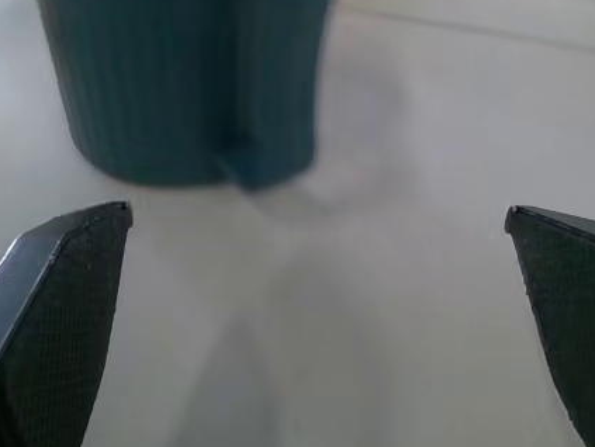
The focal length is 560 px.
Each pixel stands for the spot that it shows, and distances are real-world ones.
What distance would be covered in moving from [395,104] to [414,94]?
11 mm

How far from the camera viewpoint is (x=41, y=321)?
0.211 ft

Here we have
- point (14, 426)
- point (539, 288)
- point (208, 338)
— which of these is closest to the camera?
point (14, 426)

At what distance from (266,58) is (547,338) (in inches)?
3.52

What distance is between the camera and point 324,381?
0.125m

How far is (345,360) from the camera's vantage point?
0.423 feet

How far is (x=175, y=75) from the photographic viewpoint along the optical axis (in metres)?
0.153

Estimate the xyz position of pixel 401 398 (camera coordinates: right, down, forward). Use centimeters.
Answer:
(2.2, 3.7, 12.2)

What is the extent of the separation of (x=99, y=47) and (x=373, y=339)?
10.8cm

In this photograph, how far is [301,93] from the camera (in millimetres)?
148

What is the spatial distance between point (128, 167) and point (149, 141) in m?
0.016

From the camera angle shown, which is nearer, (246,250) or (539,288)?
(539,288)

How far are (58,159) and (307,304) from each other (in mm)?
99

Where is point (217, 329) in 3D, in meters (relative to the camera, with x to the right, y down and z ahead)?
(-0.019, 0.025, 0.132)

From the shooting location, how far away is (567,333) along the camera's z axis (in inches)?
3.38

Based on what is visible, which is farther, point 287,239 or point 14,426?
point 287,239

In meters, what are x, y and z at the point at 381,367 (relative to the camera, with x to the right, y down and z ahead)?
(0.019, 0.032, 0.128)

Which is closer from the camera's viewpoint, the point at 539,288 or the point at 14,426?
the point at 14,426

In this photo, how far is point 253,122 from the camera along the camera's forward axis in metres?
0.156

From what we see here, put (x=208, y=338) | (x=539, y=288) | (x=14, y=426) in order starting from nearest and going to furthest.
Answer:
(x=14, y=426) → (x=539, y=288) → (x=208, y=338)

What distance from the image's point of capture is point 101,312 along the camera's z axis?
8.3 centimetres

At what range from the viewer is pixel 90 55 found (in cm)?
15.6

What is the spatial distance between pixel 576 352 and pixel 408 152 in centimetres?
11.3
